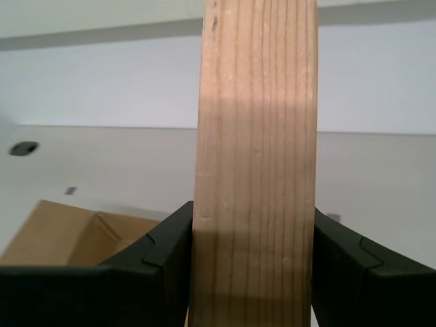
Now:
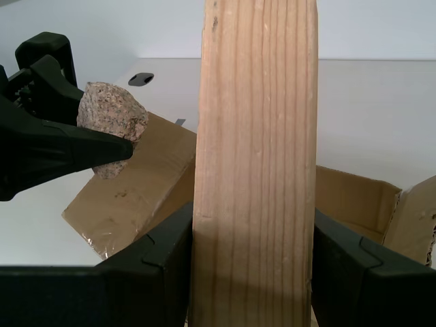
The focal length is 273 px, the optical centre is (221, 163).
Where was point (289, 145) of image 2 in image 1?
moved
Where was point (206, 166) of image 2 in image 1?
moved
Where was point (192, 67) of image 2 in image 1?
[79, 135]
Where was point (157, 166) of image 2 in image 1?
[54, 244]
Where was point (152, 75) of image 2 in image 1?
[36, 144]
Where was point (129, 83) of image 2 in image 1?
[10, 152]
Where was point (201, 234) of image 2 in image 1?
moved
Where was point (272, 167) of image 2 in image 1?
moved
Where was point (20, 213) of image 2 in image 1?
out of view
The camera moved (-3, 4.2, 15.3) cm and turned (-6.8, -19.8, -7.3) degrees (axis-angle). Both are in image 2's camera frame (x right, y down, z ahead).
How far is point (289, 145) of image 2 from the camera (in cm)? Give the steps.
In image 1: it moved, so can't triangulate
Estimated depth ≈ 7.7 cm
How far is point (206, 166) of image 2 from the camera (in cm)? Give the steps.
In image 1: it moved, so can't triangulate
Estimated depth ≈ 7.8 cm
